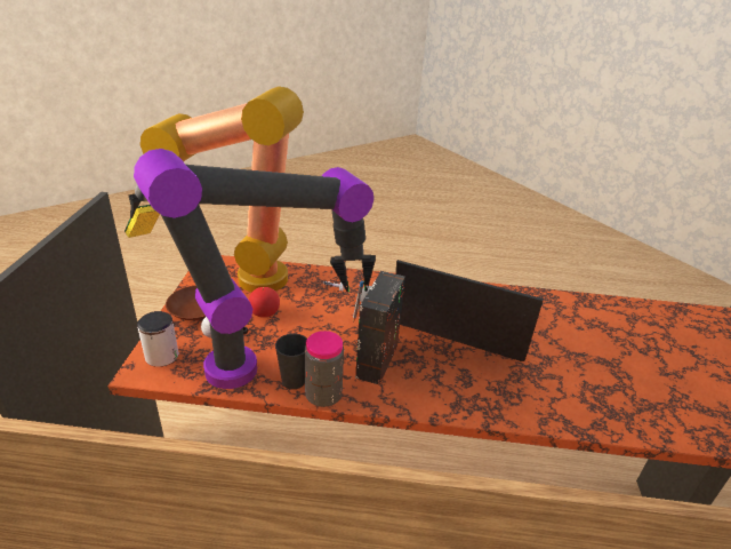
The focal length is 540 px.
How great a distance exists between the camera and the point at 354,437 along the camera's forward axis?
2254 mm

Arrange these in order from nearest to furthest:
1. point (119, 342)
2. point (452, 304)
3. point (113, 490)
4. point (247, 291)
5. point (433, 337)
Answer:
point (113, 490) → point (452, 304) → point (433, 337) → point (247, 291) → point (119, 342)

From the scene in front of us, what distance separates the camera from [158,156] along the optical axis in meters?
0.91

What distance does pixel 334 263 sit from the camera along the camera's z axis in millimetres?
1275

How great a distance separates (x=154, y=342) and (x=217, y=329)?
0.20m

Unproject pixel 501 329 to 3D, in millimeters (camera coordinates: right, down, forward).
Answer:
(322, 131, 1266)

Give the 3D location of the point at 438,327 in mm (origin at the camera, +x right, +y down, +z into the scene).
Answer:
(183, 134, 1351)

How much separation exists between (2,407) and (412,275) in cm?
99.8

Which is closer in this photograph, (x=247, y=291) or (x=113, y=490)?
(x=113, y=490)

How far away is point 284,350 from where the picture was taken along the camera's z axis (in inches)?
46.98

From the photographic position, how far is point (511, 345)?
1.29 m

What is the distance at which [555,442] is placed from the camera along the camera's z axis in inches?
44.27

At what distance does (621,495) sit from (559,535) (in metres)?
0.10

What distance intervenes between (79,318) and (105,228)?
0.28m

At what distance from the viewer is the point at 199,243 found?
980 millimetres

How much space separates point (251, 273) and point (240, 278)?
0.05 m

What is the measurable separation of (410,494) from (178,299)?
0.94 metres

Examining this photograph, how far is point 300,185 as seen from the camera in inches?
41.66

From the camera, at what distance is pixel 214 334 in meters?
1.13

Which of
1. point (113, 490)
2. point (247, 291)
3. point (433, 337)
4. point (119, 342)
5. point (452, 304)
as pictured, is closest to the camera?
point (113, 490)

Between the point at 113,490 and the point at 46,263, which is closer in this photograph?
the point at 113,490

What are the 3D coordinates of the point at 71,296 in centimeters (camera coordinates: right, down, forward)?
(-79.4, 6.0, 144.8)

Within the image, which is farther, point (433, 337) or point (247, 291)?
point (247, 291)
